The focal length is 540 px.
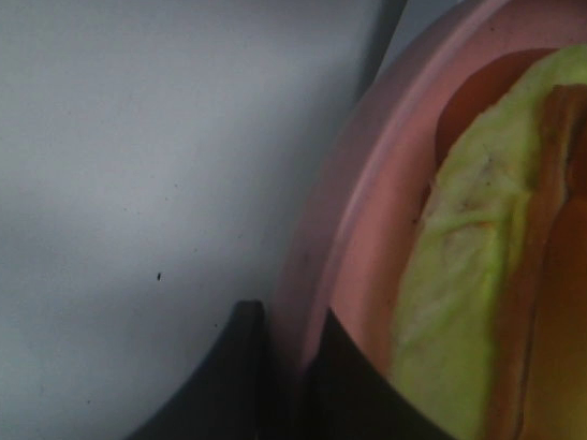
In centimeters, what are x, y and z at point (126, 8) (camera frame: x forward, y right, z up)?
(17.7, -5.6, 7.1)

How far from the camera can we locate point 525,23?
133mm

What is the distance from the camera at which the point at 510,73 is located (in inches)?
5.20

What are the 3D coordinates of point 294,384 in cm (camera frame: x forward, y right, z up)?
(9.5, 0.0, -2.9)

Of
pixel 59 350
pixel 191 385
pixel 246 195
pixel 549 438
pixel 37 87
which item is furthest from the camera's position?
pixel 246 195

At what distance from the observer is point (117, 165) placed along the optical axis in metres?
0.186

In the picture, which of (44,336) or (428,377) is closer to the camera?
(428,377)

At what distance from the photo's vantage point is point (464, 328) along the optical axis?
0.131 m

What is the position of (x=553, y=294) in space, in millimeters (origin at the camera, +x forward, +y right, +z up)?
(125, 59, -17)

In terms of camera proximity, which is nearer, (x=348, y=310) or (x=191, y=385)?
(x=191, y=385)

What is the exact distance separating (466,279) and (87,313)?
131mm

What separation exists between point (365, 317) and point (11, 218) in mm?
119

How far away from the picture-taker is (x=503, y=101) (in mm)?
130

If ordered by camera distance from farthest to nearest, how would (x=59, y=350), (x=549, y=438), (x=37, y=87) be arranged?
(x=59, y=350)
(x=37, y=87)
(x=549, y=438)

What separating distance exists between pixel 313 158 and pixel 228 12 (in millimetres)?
68

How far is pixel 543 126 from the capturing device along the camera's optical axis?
129 mm

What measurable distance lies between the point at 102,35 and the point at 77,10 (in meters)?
0.010

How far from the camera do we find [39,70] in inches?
6.61

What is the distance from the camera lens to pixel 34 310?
182 millimetres

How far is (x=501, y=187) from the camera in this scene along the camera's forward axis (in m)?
0.130

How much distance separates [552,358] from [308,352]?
6.4cm

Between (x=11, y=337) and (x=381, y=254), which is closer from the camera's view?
(x=381, y=254)

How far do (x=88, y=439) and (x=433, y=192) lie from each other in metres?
0.158
